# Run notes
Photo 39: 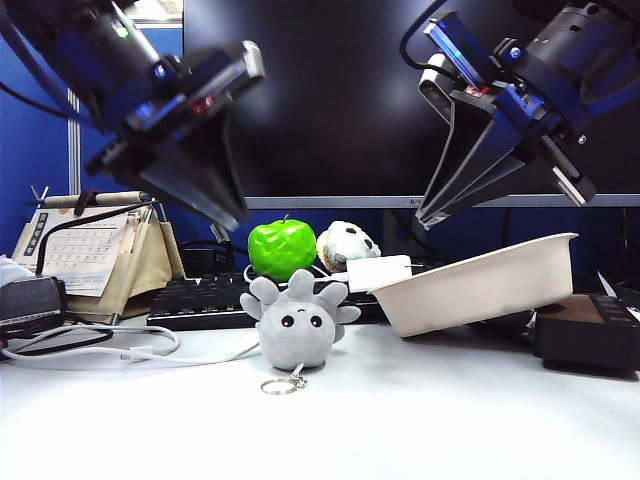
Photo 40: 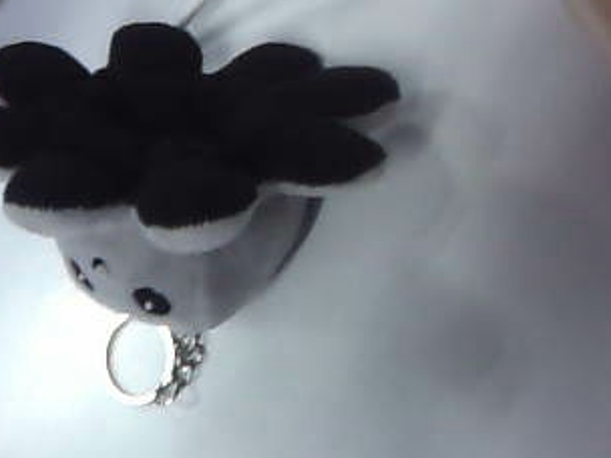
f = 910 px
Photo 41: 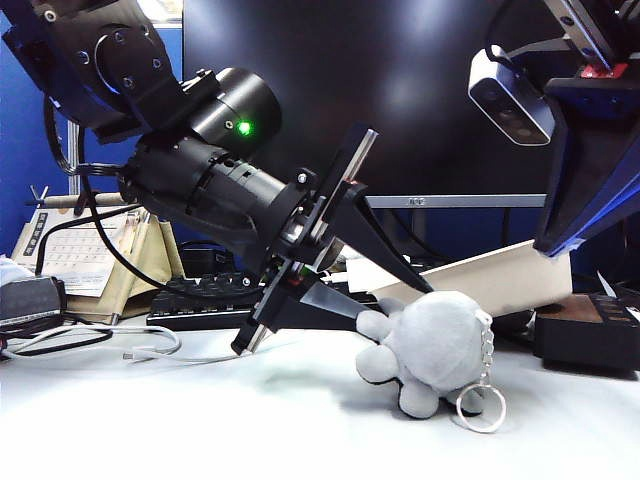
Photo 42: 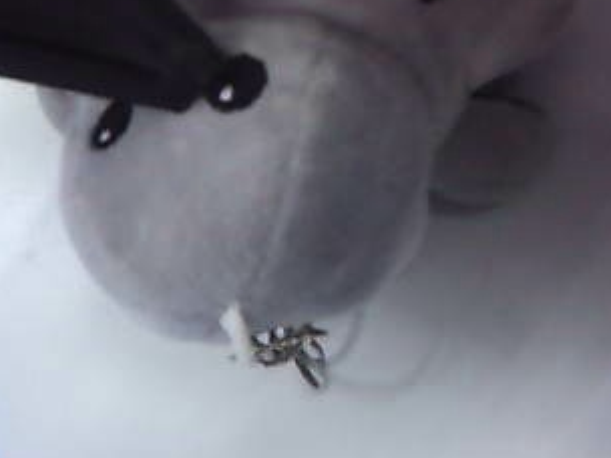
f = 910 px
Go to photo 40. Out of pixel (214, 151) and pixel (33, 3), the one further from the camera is pixel (33, 3).
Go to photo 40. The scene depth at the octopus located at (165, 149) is 182 mm.
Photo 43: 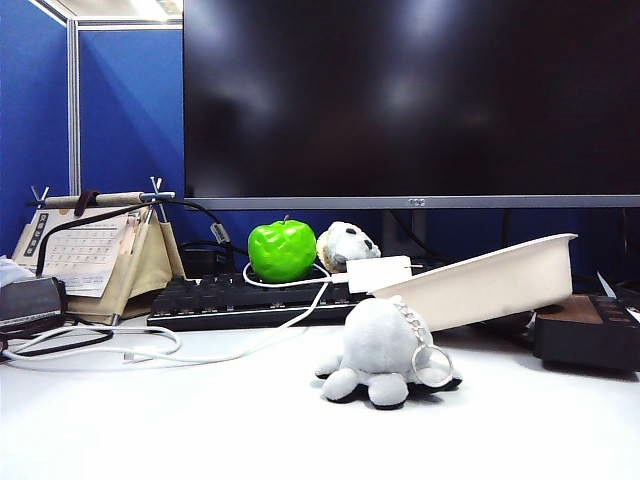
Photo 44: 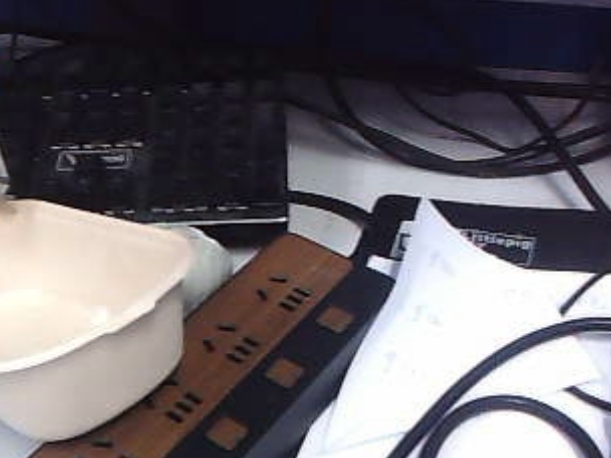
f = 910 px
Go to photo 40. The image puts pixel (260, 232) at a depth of 201 mm.
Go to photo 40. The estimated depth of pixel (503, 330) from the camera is 198 mm.
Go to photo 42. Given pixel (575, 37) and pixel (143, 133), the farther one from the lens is pixel (575, 37).
